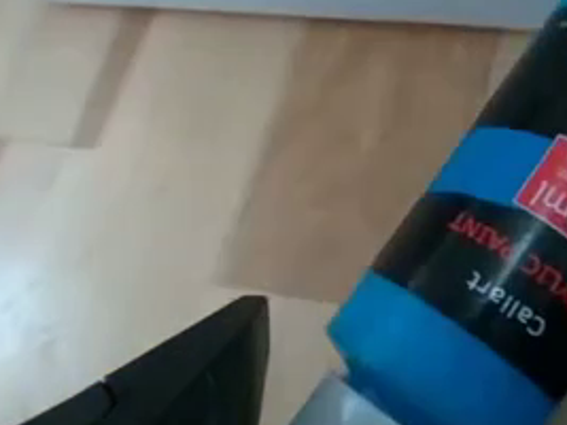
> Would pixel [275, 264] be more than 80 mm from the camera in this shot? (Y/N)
Y
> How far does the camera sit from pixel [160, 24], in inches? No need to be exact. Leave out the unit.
7
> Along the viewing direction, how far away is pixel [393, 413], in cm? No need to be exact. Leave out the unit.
9
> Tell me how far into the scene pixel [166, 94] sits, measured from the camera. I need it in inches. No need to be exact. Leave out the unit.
6
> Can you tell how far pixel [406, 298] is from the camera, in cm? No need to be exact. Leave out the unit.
9
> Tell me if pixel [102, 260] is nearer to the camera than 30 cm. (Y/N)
Y
